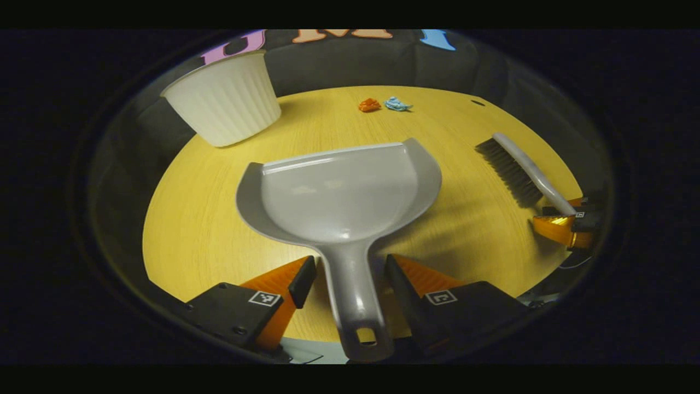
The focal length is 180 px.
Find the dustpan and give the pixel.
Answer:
[339, 191]

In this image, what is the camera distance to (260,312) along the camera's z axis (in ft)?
0.18

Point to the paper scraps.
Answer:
[398,105]
